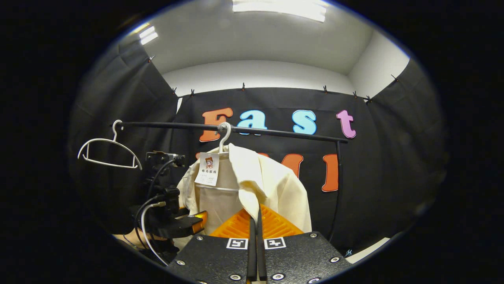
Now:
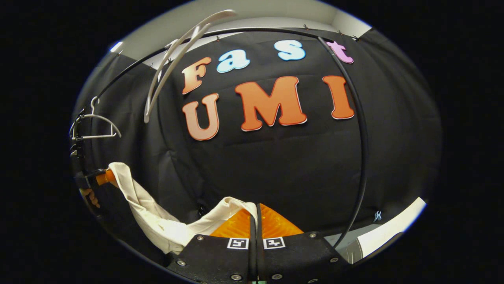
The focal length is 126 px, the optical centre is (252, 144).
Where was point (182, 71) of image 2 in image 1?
[203, 114]
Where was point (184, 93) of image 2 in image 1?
[200, 141]
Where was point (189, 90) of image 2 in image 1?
[206, 140]
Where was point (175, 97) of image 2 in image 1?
[190, 140]
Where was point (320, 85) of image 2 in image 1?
[319, 163]
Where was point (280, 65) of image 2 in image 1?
[292, 140]
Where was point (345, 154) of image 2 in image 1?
[325, 216]
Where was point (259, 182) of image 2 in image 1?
hidden
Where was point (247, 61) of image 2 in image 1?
[265, 128]
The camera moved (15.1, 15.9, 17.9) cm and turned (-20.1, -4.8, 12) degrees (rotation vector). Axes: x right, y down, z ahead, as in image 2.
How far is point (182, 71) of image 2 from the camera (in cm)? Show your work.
Match in image 1: (203, 114)
Lens distortion: too large to triangulate
Depth ~ 83.3 cm
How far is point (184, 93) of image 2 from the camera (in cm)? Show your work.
Match in image 1: (200, 141)
Lens distortion: too large to triangulate
Depth ~ 85.4 cm
